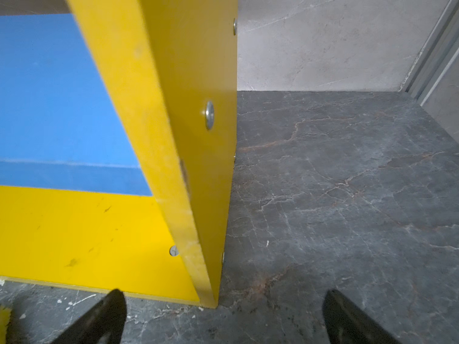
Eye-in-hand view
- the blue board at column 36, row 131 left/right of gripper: Left
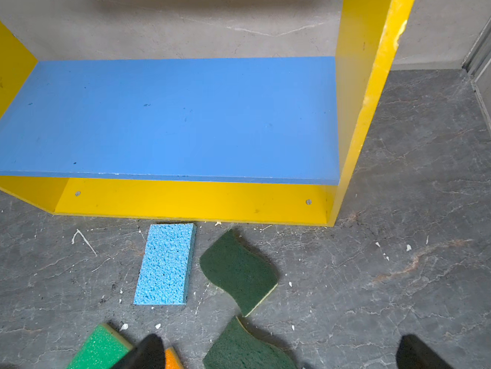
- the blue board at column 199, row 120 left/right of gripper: Left
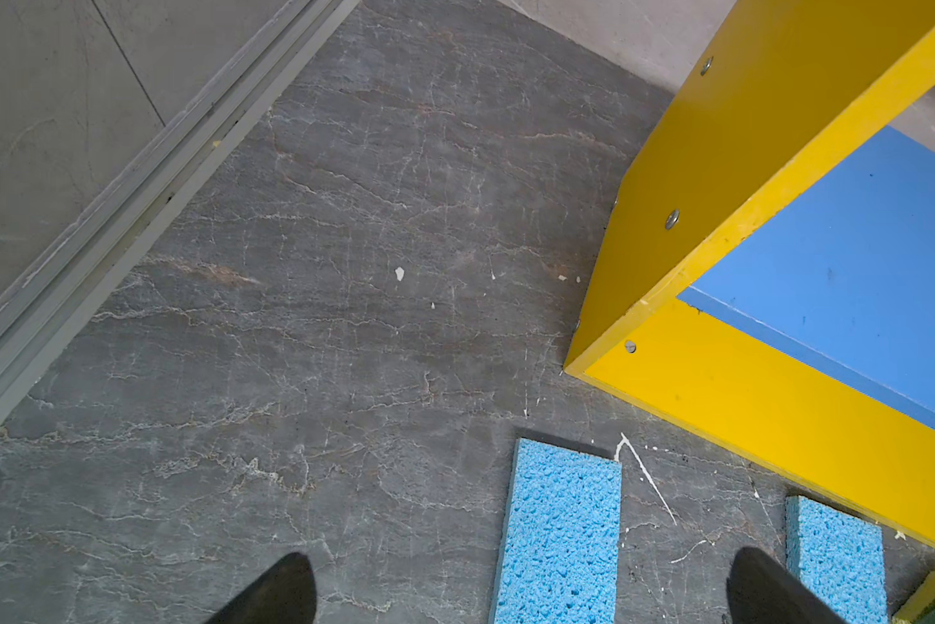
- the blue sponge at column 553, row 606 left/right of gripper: Right
